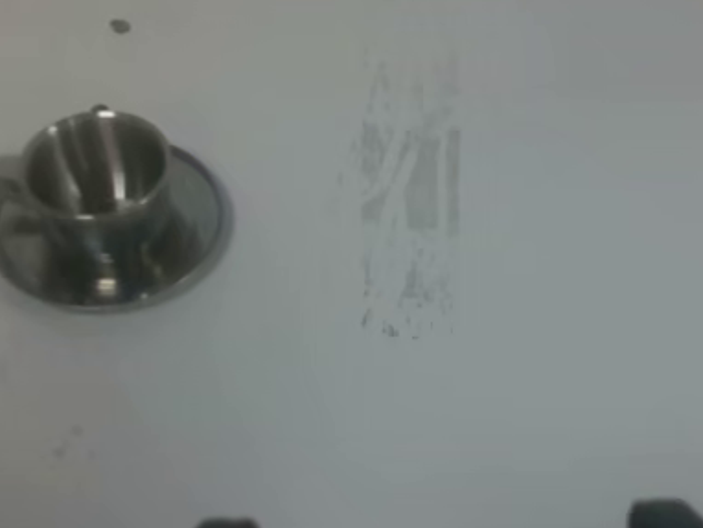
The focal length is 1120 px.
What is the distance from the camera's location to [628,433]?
428mm

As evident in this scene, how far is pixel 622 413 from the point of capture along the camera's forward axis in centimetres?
43.4

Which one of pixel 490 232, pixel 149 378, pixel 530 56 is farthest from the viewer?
pixel 530 56

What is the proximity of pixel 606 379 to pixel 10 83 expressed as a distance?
12.16 inches

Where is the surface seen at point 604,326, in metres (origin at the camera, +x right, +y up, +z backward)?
(0.105, -0.026, -0.459)

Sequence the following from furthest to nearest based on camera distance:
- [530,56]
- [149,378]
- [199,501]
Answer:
1. [530,56]
2. [149,378]
3. [199,501]

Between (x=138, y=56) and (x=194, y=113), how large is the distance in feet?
0.160

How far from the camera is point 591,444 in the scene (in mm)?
425

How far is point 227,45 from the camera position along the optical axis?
0.562 metres

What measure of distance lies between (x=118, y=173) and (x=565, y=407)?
0.678 feet

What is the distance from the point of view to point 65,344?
44.7 centimetres

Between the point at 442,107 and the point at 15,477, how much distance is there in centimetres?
25.8

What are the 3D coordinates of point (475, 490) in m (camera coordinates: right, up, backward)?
(0.046, -0.084, -0.411)

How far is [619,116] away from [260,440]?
24.3cm

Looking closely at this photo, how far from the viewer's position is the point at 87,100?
21.05 inches

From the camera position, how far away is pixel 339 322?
0.457 meters

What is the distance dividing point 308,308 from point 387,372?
4.5 cm

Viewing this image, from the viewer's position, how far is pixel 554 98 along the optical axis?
0.545 meters

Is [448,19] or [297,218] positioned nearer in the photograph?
[297,218]

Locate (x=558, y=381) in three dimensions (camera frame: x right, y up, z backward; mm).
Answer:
(82, -47, -442)

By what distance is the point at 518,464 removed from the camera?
1.372ft

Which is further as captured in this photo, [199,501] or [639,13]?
[639,13]

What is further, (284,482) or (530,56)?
(530,56)
